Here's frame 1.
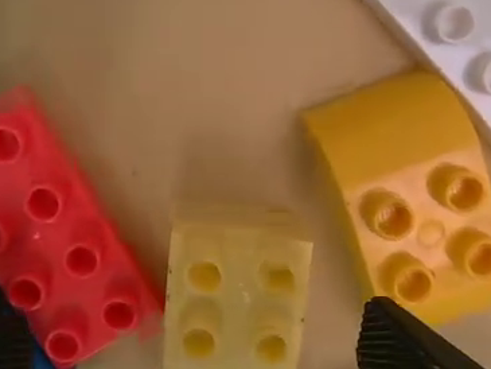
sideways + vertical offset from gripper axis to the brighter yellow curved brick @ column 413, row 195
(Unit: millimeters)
right by 49 mm, up by 9 mm
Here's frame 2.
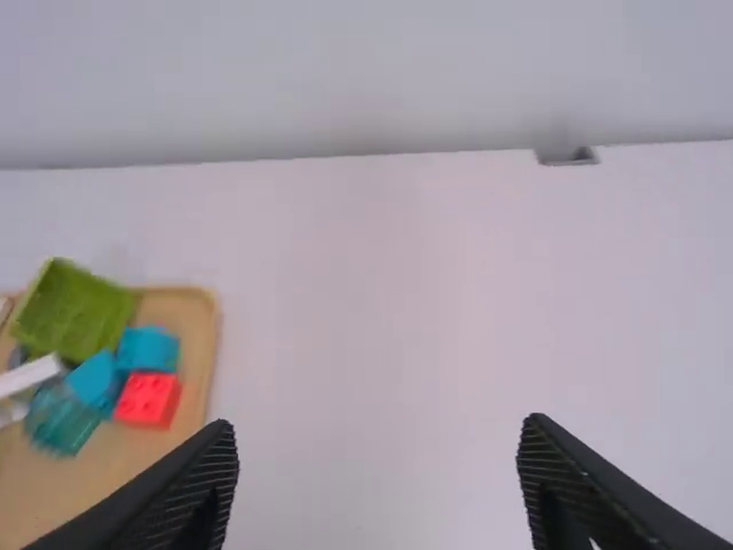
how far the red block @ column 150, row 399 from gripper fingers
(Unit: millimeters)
253 mm
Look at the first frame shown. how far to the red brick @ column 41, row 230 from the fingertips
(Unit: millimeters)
51 mm
